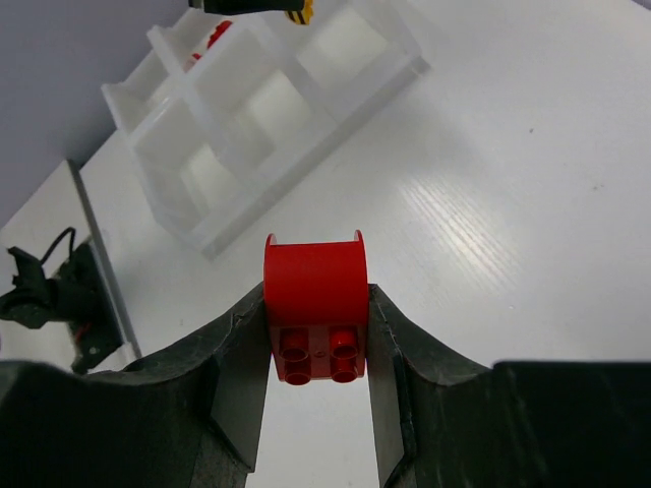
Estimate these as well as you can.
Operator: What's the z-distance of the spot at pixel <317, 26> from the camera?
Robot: 21.2 inches
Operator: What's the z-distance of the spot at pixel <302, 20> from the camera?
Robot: 14.5 inches
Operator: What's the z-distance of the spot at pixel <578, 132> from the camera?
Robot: 14.6 inches
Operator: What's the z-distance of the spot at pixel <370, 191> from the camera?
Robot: 17.9 inches
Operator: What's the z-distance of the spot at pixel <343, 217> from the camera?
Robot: 18.2 inches
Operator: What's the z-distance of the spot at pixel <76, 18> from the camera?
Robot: 23.0 inches
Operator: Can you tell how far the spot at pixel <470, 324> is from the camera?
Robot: 14.8 inches
